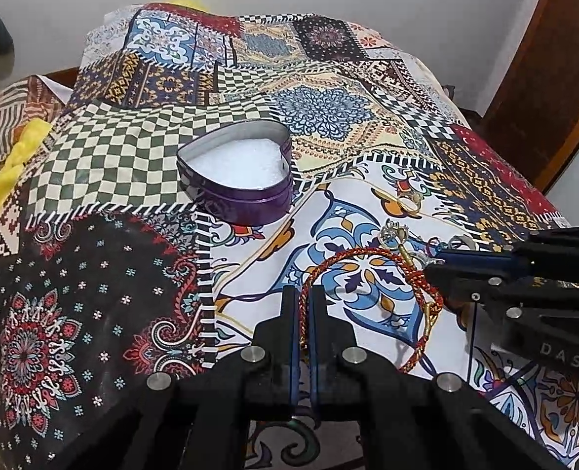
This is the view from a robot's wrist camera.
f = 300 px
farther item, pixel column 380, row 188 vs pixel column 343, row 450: pixel column 380, row 188
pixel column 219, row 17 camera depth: 60.6 centimetres
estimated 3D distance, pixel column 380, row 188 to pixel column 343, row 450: 18.3 centimetres
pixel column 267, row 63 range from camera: 50.9 centimetres
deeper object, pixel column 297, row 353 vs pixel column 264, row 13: pixel column 264, row 13
